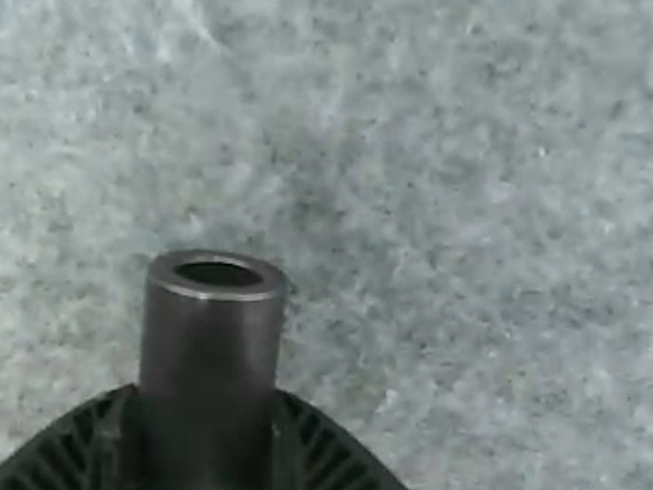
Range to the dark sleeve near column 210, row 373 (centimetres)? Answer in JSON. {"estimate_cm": 11}
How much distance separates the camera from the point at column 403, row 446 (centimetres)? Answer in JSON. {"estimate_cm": 14}
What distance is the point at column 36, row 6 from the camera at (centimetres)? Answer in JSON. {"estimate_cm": 13}
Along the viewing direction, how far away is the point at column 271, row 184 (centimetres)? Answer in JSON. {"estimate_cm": 14}
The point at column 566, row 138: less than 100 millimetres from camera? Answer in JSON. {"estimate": false}
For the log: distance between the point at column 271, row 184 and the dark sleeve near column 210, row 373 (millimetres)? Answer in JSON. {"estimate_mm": 38}
